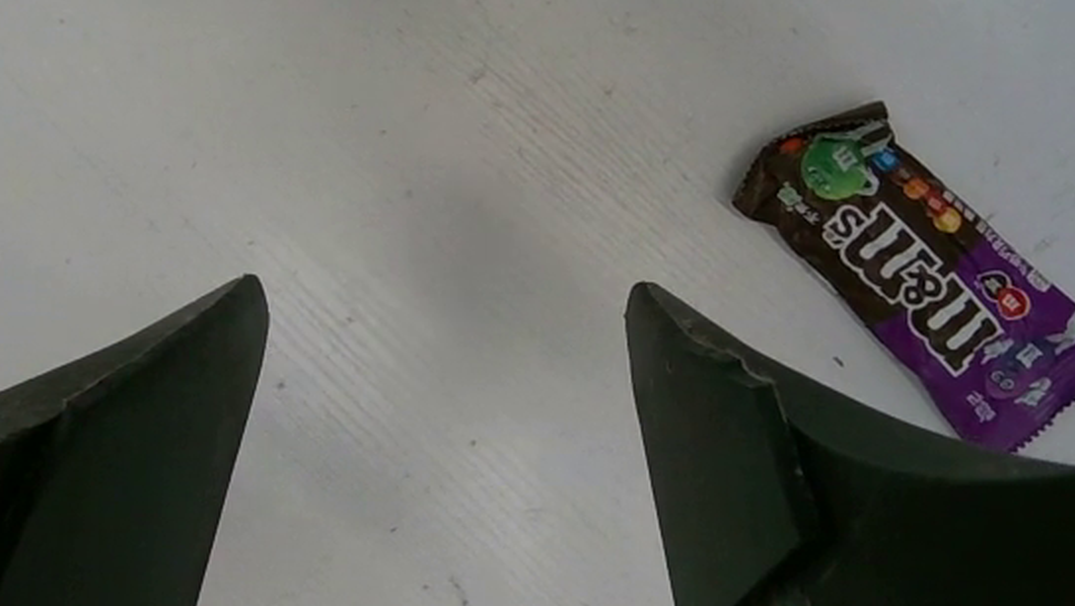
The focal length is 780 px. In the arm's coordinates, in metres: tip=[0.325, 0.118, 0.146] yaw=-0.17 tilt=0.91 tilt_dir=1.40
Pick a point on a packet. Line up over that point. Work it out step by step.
Packet: pixel (1001, 348)
Where the gripper would land: (462, 266)
Error right in the picture ≈ 0.185 m
Error up in the picture ≈ -0.027 m
Picture right, in the arm's axes = (cos(yaw), sin(yaw)) = (cos(-0.17), sin(-0.17)) = (0.986, -0.169)
Picture up, in the arm's axes = (-sin(yaw), cos(yaw)) = (0.169, 0.986)
Move = error right × picture right + error up × picture up = 0.185 × (0.986, -0.169) + (-0.027) × (0.169, 0.986) = (0.178, -0.058) m
Target = tip + move = (0.325, 0.118) + (0.178, -0.058) = (0.503, 0.060) m
Distance to move = √(0.178² + (-0.058)²) = 0.187 m
Lined up to begin with (within 0.02 m)? 0.187 ≥ 0.02, so no
